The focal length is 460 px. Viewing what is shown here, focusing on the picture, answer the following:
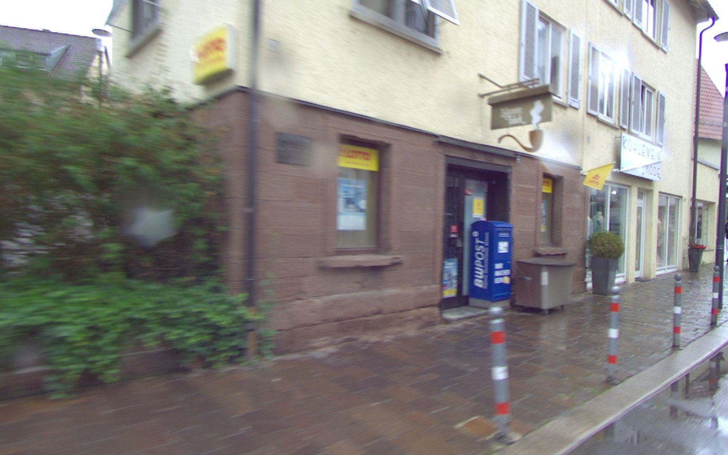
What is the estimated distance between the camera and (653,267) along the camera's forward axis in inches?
499

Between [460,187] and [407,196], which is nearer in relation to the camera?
[407,196]

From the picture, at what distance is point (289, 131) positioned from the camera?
4805 millimetres

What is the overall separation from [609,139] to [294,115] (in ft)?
27.7

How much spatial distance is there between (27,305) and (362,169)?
12.3 feet

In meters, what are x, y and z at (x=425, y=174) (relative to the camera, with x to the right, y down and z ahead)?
(0.85, -0.70, 6.27)

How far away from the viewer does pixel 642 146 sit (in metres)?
11.2

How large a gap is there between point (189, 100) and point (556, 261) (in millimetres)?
5870

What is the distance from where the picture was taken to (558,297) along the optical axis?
294 inches

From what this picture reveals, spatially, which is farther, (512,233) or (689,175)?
(689,175)

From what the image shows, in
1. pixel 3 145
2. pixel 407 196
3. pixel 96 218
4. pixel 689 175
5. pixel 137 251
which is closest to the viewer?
pixel 3 145

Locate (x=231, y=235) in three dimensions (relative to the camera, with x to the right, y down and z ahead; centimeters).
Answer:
(-129, 7, 451)

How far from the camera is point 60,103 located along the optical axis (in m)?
4.58

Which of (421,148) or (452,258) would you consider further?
(452,258)

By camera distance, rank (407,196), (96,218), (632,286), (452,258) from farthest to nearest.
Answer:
1. (632,286)
2. (452,258)
3. (407,196)
4. (96,218)

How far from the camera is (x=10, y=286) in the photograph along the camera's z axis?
3598 millimetres

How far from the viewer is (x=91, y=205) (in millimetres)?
3886

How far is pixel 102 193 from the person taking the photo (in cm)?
429

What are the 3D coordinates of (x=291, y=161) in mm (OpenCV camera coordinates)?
(-756, -660, 4831)

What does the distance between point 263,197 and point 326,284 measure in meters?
1.24

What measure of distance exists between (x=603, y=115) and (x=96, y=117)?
32.9 feet

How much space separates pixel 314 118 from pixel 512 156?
3.97 metres

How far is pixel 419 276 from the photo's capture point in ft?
20.5
